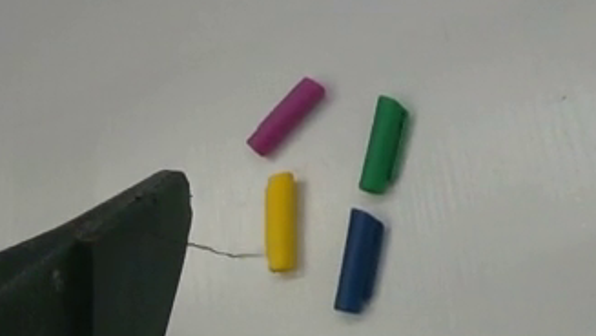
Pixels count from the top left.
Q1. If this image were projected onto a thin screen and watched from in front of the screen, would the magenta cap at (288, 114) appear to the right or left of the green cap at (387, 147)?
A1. left

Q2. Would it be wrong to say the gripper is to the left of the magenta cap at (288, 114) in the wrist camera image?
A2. yes

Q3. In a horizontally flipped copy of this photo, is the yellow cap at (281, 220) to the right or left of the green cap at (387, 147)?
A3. right

